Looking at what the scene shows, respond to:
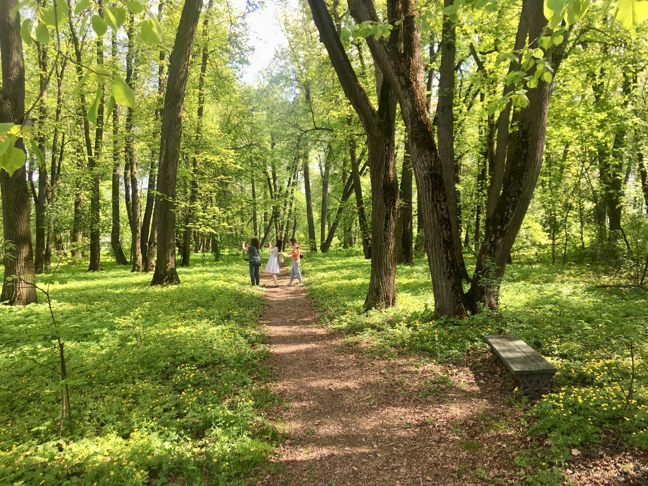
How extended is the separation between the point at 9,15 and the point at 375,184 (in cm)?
955

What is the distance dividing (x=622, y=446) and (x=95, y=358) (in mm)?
6541

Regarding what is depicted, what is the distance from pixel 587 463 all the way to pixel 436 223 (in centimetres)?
427

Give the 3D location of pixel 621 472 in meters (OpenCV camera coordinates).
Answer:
(2.44, 1.89, 2.81)

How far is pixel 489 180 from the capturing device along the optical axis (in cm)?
1447

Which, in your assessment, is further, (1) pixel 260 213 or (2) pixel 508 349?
(1) pixel 260 213

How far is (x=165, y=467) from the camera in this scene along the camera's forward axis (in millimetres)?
3104

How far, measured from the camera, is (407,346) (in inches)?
236

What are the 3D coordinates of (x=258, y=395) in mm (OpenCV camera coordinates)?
(-887, 2056, 4605)

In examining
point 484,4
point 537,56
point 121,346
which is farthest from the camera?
point 121,346

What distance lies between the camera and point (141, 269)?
54.5ft

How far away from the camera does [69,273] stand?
1677cm

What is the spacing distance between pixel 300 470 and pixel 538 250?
18251 millimetres

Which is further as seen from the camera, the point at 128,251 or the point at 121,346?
the point at 128,251

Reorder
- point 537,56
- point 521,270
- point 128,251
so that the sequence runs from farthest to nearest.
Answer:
1. point 128,251
2. point 521,270
3. point 537,56

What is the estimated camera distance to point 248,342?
6465mm

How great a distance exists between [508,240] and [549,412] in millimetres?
3610

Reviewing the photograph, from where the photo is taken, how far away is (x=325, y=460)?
3.57 metres

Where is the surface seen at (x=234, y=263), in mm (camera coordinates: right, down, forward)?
(-5131, 1196, 19562)

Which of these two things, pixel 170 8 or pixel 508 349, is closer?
pixel 508 349

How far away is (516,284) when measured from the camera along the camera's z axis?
10211 millimetres

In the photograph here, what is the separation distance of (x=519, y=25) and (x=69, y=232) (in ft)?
87.0

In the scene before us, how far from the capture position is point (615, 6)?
139 cm
